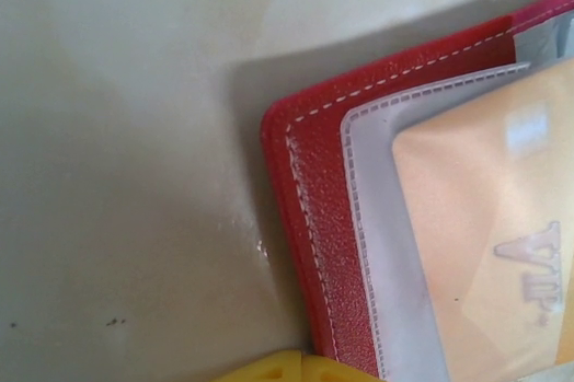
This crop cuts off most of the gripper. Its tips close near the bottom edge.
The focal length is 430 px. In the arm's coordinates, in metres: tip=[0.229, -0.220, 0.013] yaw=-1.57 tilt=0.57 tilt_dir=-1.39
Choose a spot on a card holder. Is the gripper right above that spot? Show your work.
Card holder: at (317, 236)
Spot straight below the gripper: (299, 372)
Gap right in the picture ≈ 0.000 m
Gap up in the picture ≈ 0.035 m
Picture right, in the arm's axes = (cos(yaw), sin(yaw)) = (cos(-1.57), sin(-1.57)) = (0.001, -1.000)
Picture up, in the arm's axes = (-sin(yaw), cos(yaw)) = (1.000, 0.001)
Move = gap right × picture right + gap up × picture up = 0.000 × (0.001, -1.000) + 0.035 × (1.000, 0.001) = (0.035, 0.000) m
Target = tip + move = (0.229, -0.220) + (0.035, 0.000) = (0.264, -0.220) m
Length of the move = √(0.035² + 0.000²) = 0.035 m
Lined up (within 0.02 m)? 0.035 ≥ 0.02, so no
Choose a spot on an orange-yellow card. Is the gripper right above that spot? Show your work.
Orange-yellow card: at (503, 236)
Spot straight below the gripper: (299, 372)
Gap right in the picture ≈ 0.040 m
Gap up in the picture ≈ 0.030 m
Picture right, in the arm's axes = (cos(yaw), sin(yaw)) = (cos(-1.57), sin(-1.57)) = (0.001, -1.000)
Picture up, in the arm's axes = (-sin(yaw), cos(yaw)) = (1.000, 0.001)
Move = gap right × picture right + gap up × picture up = 0.040 × (0.001, -1.000) + 0.030 × (1.000, 0.001) = (0.030, -0.040) m
Target = tip + move = (0.229, -0.220) + (0.030, -0.040) = (0.259, -0.260) m
Length of the move = √(0.030² + (-0.040)²) = 0.050 m
Lined up (within 0.02 m)? 0.050 ≥ 0.02, so no
